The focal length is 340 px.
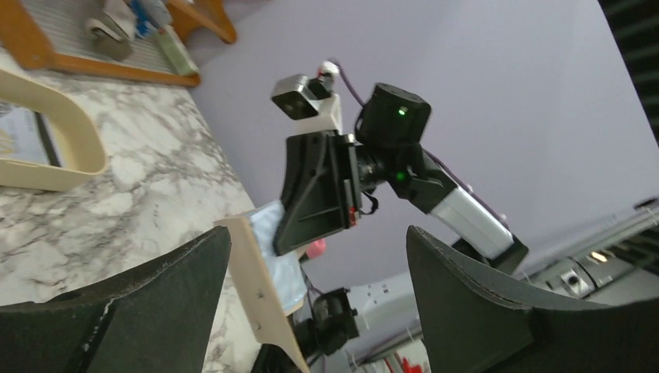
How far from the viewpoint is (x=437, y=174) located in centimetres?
42.4

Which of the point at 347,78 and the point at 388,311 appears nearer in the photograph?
the point at 388,311

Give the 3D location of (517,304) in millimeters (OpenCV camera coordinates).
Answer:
(36, 22, 65)

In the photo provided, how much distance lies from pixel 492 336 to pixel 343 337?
52.1 cm

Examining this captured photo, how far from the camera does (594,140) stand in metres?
0.799

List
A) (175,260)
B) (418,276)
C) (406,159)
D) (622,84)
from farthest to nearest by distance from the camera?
(622,84)
(406,159)
(418,276)
(175,260)

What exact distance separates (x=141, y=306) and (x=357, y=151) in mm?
319

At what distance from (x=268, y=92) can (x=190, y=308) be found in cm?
80.2

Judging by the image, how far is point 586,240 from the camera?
2.665 ft

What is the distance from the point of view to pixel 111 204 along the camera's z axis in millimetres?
397

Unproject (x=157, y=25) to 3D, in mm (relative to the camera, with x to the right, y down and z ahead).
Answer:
(-351, -329, 666)

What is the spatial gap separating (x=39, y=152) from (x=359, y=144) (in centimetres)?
32.9

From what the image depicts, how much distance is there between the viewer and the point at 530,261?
0.856 m

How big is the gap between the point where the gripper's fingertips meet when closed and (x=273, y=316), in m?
0.131

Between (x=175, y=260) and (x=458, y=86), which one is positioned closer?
(x=175, y=260)

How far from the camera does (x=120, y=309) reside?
71 mm

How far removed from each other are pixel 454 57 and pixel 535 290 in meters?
0.838

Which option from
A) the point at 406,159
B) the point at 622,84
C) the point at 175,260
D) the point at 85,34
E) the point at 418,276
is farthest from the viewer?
the point at 622,84

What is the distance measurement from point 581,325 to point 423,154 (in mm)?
381

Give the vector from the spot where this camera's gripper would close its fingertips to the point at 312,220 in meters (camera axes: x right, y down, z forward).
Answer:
(-0.012, 0.010, 0.177)

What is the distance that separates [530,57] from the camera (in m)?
0.788

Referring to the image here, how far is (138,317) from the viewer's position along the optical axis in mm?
78

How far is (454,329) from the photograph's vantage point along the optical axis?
0.092 meters

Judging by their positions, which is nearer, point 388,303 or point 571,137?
point 388,303

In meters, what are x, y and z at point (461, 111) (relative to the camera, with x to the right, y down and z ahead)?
(0.314, -0.192, 0.818)

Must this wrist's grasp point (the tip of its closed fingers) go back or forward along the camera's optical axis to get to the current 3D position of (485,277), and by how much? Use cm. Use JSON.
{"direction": "back", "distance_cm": 6.1}

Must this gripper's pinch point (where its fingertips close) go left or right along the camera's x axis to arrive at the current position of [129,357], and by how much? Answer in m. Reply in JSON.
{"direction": "left", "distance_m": 0.038}
